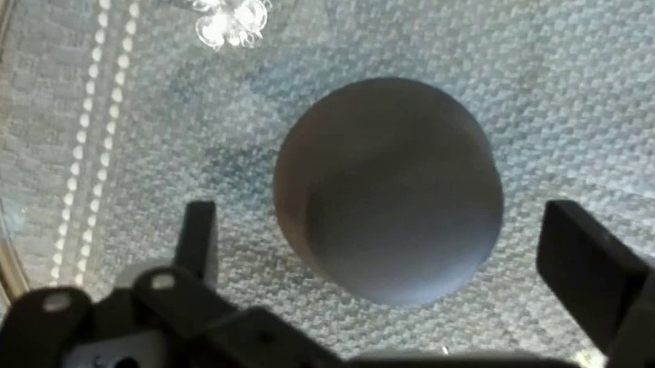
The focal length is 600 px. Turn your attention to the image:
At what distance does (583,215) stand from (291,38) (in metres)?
0.102

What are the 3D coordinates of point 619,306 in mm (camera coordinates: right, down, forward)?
(61, 26, 134)

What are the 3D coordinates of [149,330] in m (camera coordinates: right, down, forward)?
(-0.032, 0.027, 0.107)

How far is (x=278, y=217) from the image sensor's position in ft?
0.591

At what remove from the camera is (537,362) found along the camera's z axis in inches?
3.97

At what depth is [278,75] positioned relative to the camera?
19.9cm

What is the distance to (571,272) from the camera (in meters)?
0.152

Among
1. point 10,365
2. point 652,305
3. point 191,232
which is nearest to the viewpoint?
point 10,365

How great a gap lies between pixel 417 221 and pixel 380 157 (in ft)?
0.064

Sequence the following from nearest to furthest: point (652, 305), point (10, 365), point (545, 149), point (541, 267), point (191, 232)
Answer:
point (10, 365), point (652, 305), point (191, 232), point (541, 267), point (545, 149)

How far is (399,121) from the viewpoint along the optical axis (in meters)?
0.164

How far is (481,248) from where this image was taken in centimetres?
16.6

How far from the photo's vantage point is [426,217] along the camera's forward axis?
16.1cm

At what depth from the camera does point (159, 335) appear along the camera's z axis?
106 millimetres

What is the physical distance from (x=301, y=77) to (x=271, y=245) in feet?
0.200

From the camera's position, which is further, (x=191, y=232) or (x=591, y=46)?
(x=591, y=46)

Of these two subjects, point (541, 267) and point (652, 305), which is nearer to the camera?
point (652, 305)

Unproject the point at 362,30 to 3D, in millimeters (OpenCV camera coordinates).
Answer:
(11, -50, 197)

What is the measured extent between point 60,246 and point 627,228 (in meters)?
0.201

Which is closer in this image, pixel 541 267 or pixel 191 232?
pixel 191 232

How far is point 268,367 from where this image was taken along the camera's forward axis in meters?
0.085

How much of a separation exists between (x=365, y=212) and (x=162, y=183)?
0.081m

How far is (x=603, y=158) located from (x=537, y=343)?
2.84 inches
